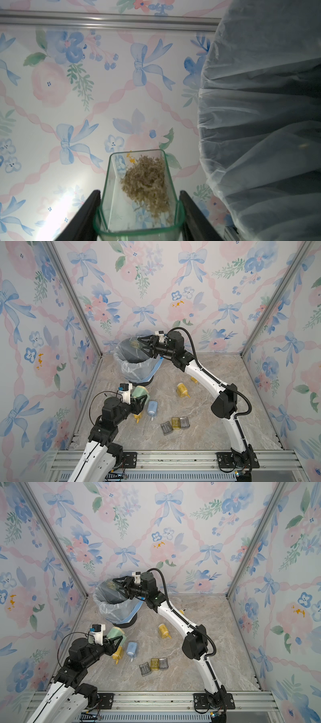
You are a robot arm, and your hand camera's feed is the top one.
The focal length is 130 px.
The bin liner @ (271, 125) lies at roughly 0.220 m from the camera.
From the bin liner @ (271, 125) to pixel (141, 147) it is 0.383 m.
Pixel (87, 132) is at a depth of 0.466 m.
